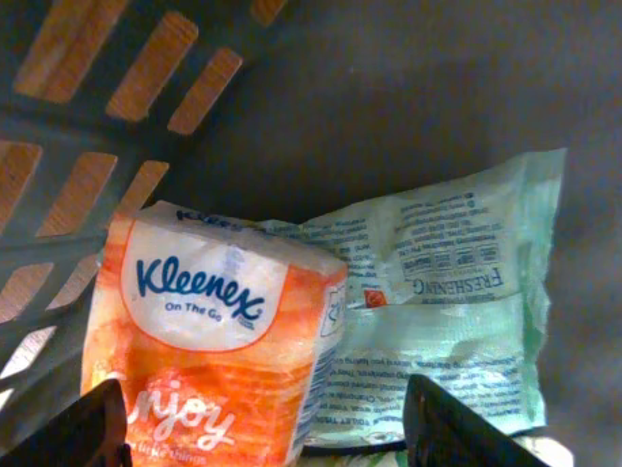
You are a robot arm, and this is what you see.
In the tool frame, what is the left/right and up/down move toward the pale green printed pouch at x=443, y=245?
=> The offset is 4.2cm to the right and 2.7cm up.
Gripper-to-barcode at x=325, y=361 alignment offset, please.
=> The move is 1.4cm to the right and 0.2cm up.
